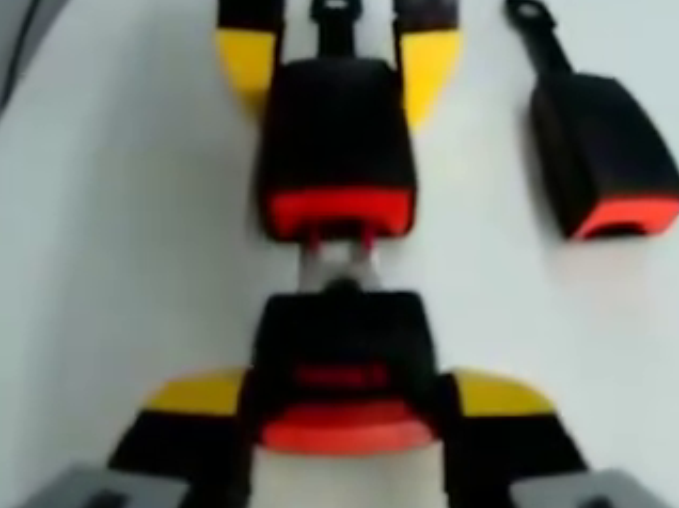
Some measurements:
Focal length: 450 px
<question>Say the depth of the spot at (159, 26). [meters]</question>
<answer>about 0.220m</answer>
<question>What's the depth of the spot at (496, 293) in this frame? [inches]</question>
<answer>about 6.1in</answer>
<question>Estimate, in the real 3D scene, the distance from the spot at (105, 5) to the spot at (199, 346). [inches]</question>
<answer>about 9.3in</answer>
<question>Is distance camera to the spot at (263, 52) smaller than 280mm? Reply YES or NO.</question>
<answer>YES</answer>
